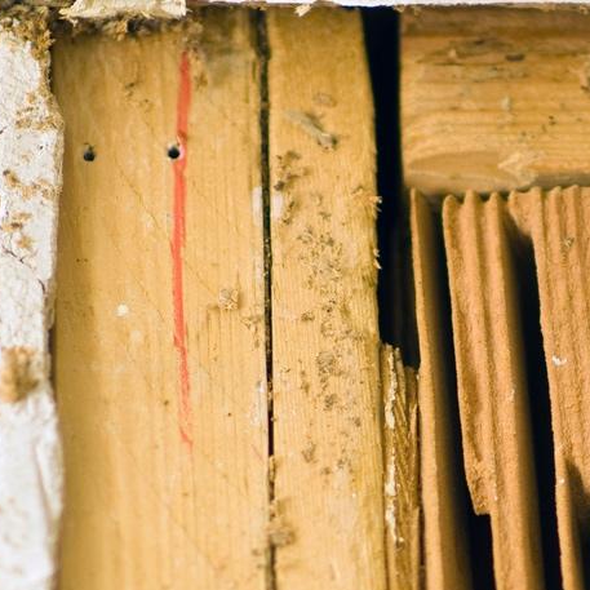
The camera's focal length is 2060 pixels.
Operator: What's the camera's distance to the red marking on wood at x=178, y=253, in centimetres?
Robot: About 46.7 centimetres
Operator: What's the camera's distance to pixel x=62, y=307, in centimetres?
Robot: About 46.1 centimetres
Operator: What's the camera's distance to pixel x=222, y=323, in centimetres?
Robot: About 46.2 centimetres
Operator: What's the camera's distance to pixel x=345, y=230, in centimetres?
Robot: About 46.9 centimetres
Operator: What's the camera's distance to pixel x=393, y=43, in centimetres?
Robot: About 49.4 centimetres
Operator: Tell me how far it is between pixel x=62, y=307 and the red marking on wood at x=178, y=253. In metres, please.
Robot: About 0.029 metres
